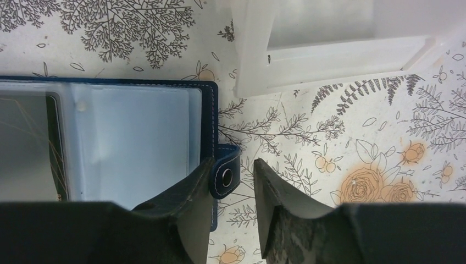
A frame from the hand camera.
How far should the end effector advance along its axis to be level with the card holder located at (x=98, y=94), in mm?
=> It's 24 millimeters.
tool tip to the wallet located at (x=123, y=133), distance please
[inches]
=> The wallet located at (x=123, y=133) is 2.8 inches away.
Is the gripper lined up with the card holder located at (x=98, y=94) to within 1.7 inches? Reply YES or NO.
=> NO
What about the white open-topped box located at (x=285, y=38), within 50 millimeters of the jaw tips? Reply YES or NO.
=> NO
